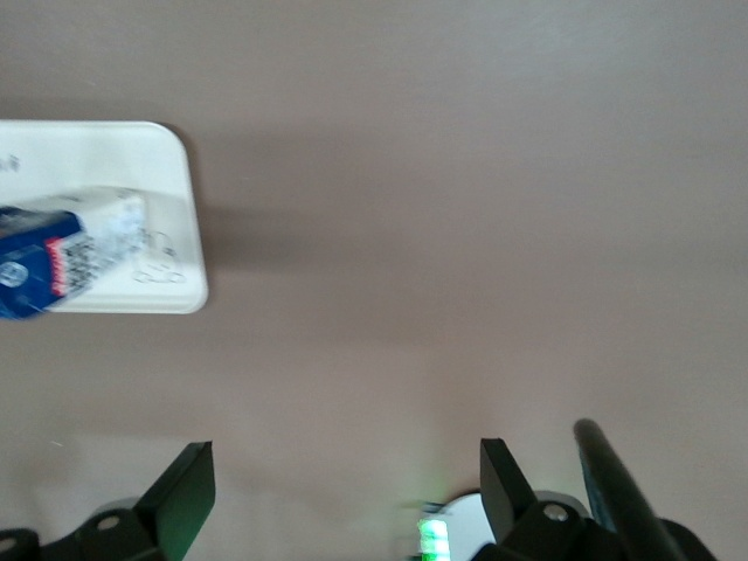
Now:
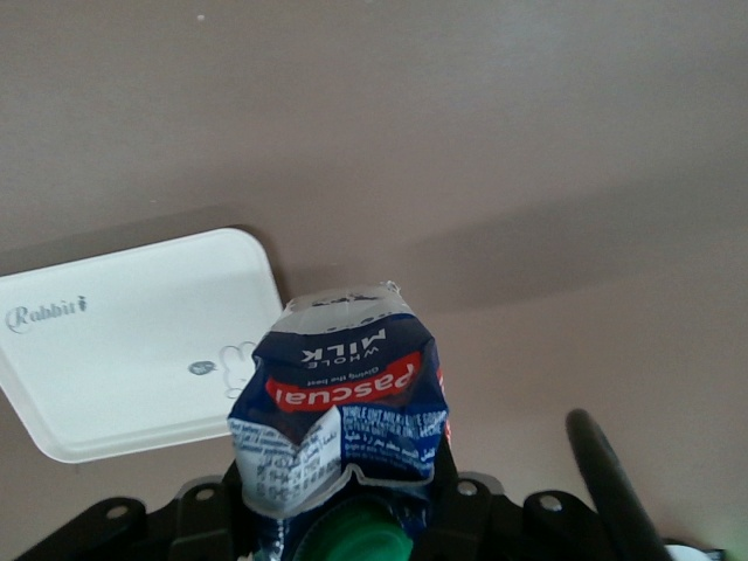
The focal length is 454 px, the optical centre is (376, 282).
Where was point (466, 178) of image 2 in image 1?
[372, 126]
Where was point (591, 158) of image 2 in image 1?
[483, 133]
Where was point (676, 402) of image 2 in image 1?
[526, 371]
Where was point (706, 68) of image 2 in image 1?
[591, 77]
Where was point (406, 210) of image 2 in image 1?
[315, 144]
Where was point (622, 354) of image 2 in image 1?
[485, 317]
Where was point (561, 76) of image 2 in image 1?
[467, 53]
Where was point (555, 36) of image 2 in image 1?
[467, 16]
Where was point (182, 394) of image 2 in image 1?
hidden
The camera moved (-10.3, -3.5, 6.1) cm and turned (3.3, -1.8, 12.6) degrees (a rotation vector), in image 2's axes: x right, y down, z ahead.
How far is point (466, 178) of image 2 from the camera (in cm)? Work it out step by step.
Match in image 1: (372, 126)
Lens distortion: small
Without the rotation = (372, 126) rotated by (-3.3, 1.8, -12.6) degrees = (356, 158)
Shift in x = 356 - 466 = -110 px
Pixels from centre = 356 - 376 = -20 px
Depth = (focal length × move right - pixels from centre × move ahead) / shift = (454 × (-10.3) - (-20) × 6.1) / (-110) = (-4676.2 - (-122)) / (-110) = -4554.2 / (-110) = 41.4 cm
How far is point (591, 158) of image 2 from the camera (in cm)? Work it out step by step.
Match in image 1: (483, 133)
Lens distortion: small
Without the rotation = (483, 133) rotated by (-3.3, 1.8, -12.6) degrees = (464, 139)
Shift in x = 464 - 591 = -127 px
Pixels from centre = 464 - 376 = 88 px
Depth = (focal length × move right - pixels from centre × move ahead) / shift = (454 × (-10.3) - 88 × 6.1) / (-127) = (-4676.2 - 536.8) / (-127) = -5213 / (-127) = 41.0 cm
